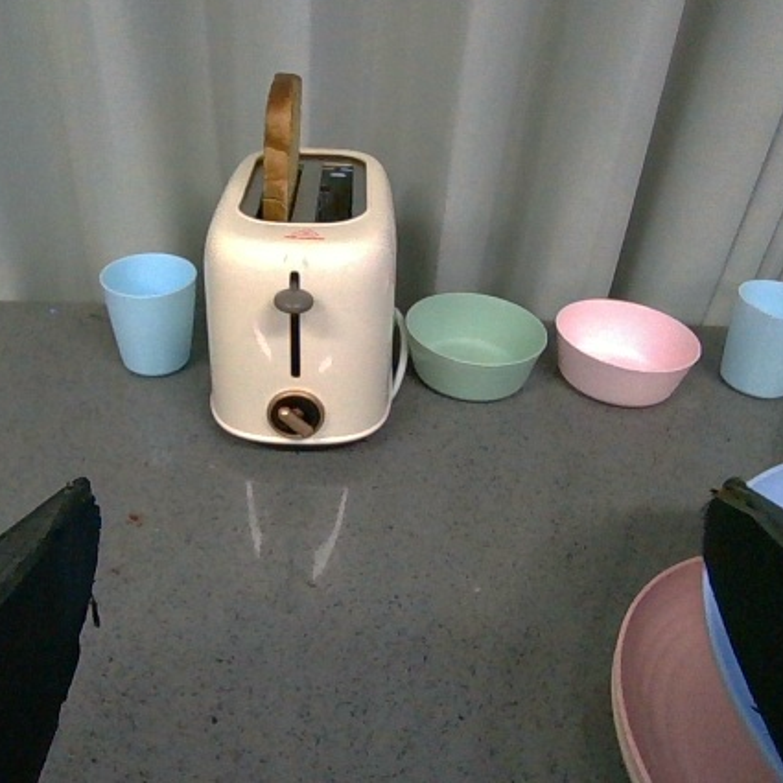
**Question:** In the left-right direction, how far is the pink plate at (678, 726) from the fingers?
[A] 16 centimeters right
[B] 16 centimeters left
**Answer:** A

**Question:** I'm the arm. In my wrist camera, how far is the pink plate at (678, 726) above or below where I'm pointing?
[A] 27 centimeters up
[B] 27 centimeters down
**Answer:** B

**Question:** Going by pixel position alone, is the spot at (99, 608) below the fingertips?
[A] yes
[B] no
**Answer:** A

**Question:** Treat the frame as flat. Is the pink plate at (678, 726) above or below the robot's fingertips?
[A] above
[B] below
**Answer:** B

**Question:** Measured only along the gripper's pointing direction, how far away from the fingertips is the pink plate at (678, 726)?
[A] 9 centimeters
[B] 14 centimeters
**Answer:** B

